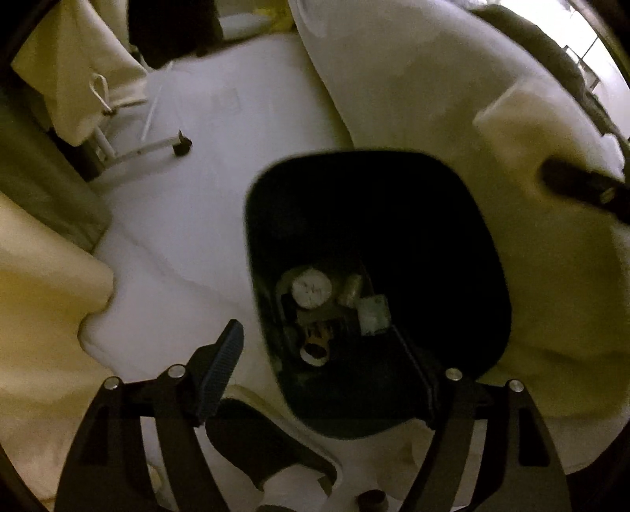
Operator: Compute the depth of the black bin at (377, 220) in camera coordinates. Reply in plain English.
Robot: Seen from the camera, the black bin at (377, 220) lies at a depth of 11.8 in.
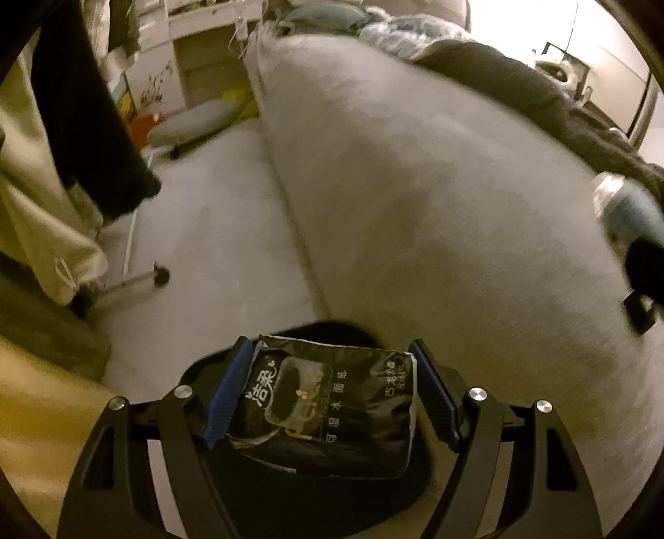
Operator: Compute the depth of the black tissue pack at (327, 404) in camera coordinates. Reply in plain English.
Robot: Seen from the camera, the black tissue pack at (327, 404) lies at a depth of 3.3 in.
